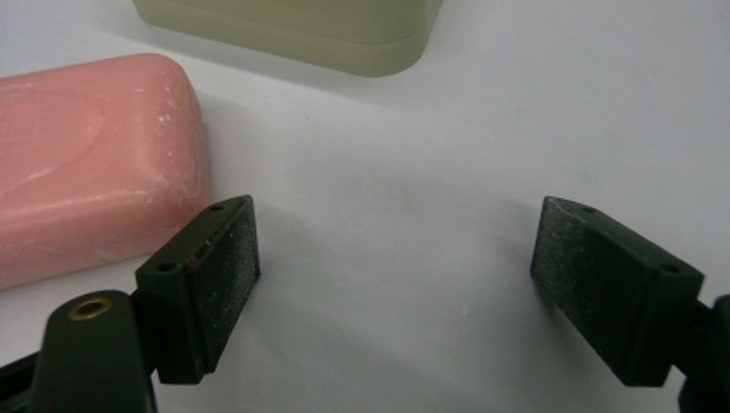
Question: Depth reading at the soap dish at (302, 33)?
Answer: 12.9 centimetres

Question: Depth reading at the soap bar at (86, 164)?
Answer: 8.4 centimetres

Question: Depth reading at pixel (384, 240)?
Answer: 10.8 centimetres

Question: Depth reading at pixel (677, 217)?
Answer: 11.1 centimetres

